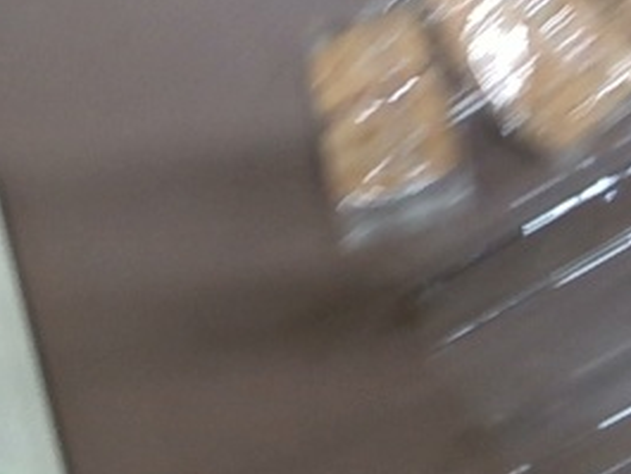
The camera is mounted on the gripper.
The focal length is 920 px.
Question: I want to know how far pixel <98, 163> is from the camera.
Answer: 50.2 cm

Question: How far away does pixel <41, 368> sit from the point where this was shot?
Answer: 53.3 cm

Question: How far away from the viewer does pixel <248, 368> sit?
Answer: 52.9 cm

